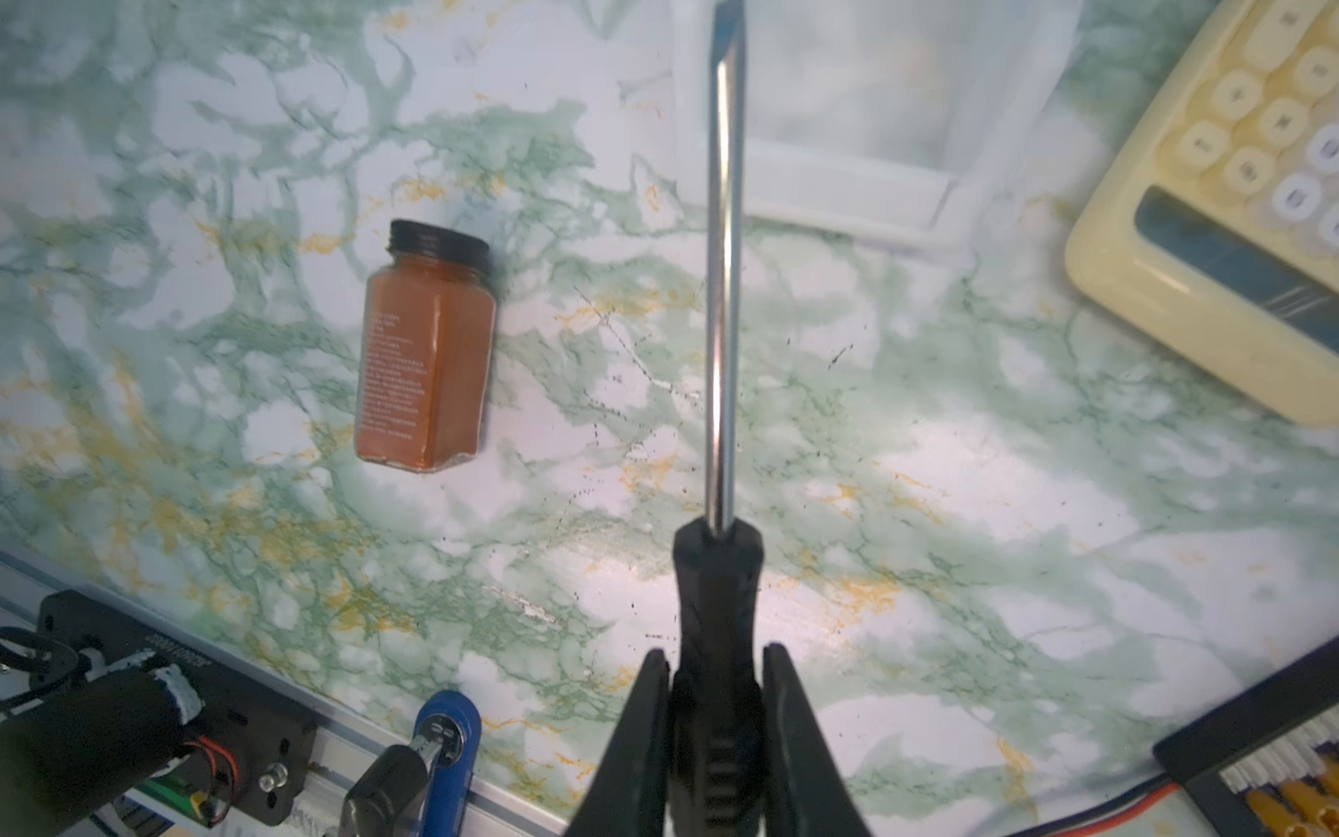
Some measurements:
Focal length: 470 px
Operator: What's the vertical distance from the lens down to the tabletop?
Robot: roughly 9.2 inches
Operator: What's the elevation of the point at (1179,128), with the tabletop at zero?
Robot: roughly 0.8 inches
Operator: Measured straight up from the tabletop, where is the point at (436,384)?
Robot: roughly 1.6 inches
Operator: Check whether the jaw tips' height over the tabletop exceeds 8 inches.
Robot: nope
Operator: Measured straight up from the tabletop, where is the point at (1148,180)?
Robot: roughly 0.9 inches
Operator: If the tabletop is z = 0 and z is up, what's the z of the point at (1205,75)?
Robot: roughly 0.8 inches
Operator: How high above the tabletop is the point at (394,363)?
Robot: roughly 1.7 inches
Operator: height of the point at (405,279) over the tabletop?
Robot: roughly 1.7 inches
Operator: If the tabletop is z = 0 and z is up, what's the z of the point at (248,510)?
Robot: roughly 0.0 inches
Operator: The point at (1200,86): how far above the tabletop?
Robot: roughly 0.8 inches
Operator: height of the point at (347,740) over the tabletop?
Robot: roughly 0.0 inches
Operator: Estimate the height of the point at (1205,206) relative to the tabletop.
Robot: roughly 0.9 inches
